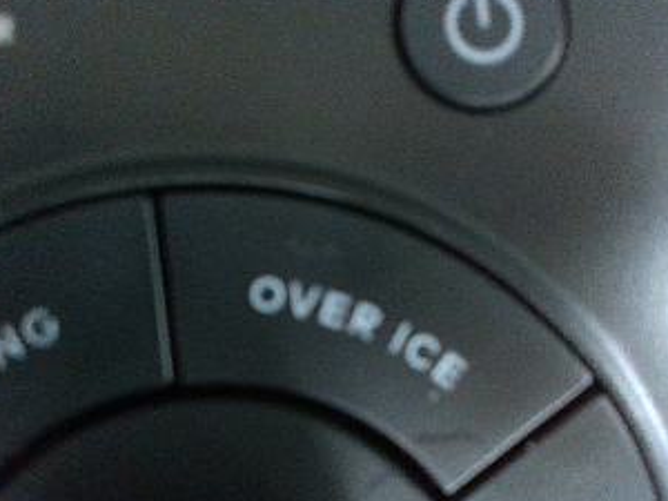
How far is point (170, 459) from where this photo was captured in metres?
0.045

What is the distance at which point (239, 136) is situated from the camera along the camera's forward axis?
0.149 feet

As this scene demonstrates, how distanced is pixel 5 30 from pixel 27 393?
23 millimetres

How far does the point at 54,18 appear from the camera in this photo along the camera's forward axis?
0.146 ft

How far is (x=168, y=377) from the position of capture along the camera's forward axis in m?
0.045

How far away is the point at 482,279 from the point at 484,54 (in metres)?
0.015

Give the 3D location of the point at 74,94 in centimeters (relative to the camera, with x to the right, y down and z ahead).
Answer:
(-1.7, -1.0, 4.5)

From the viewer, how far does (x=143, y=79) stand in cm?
4.5

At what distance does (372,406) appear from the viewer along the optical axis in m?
0.046

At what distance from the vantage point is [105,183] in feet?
0.146

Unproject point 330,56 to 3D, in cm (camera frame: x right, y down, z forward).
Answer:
(0.0, -1.3, 4.6)

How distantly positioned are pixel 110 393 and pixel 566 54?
39 mm

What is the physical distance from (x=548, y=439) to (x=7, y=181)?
40 mm

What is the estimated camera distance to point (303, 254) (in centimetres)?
4.6

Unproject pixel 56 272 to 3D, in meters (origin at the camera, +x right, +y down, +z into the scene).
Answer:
(-0.018, 0.001, 0.044)

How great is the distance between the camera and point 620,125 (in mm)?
48

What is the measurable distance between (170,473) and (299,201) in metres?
0.020
